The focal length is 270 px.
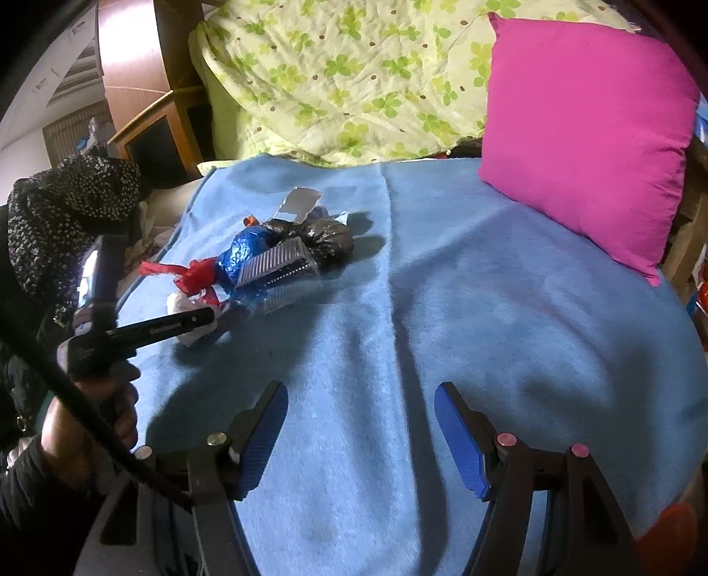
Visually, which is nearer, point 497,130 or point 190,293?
point 190,293

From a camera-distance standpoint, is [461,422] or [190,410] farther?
[190,410]

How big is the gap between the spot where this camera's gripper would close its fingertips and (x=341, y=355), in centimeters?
9.5

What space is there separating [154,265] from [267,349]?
0.22 m

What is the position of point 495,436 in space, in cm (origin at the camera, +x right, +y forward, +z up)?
(4.5, 7.4, -4.0)

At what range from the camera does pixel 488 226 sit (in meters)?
0.32

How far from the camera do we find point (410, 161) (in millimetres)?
608

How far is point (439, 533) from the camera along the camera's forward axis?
119mm

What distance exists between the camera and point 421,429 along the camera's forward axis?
0.553 feet

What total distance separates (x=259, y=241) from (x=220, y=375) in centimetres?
14.7

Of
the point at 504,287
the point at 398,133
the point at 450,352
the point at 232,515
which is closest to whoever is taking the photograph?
the point at 232,515

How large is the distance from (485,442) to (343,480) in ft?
0.39

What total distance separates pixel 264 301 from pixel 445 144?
0.72m

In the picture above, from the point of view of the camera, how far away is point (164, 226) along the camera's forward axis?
61.8 centimetres

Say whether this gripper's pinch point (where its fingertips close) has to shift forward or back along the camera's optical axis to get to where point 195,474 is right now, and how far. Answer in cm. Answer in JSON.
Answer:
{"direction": "back", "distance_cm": 7.3}

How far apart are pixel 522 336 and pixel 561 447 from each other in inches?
3.93

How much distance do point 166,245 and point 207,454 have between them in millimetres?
630

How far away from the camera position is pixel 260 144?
0.81m

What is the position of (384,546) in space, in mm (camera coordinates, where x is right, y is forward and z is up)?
(16, 118, -140)

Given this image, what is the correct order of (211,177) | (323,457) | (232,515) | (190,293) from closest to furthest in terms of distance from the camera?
(232,515), (323,457), (190,293), (211,177)

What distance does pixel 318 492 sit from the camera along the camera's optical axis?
15.1 centimetres

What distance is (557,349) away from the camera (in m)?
0.18

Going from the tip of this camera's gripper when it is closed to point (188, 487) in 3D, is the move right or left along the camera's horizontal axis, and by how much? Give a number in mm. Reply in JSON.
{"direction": "left", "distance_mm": 55}

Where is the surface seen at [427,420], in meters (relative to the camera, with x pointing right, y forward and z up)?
(0.047, 0.172, -0.074)

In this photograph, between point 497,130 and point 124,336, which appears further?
point 497,130

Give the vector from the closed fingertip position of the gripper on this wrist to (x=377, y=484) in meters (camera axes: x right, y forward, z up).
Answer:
(0.011, 0.019, -0.072)

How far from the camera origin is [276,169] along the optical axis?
579mm
